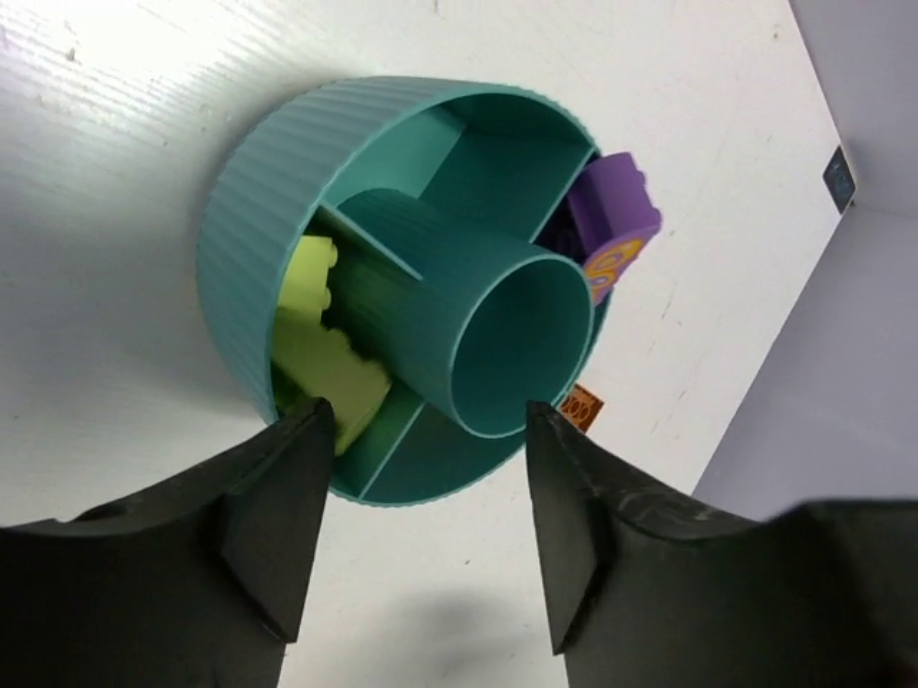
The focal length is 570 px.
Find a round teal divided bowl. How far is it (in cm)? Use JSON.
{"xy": [435, 179], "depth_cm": 23.9}
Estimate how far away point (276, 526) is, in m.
0.102
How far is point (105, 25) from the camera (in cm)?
17.6
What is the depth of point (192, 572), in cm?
7.0
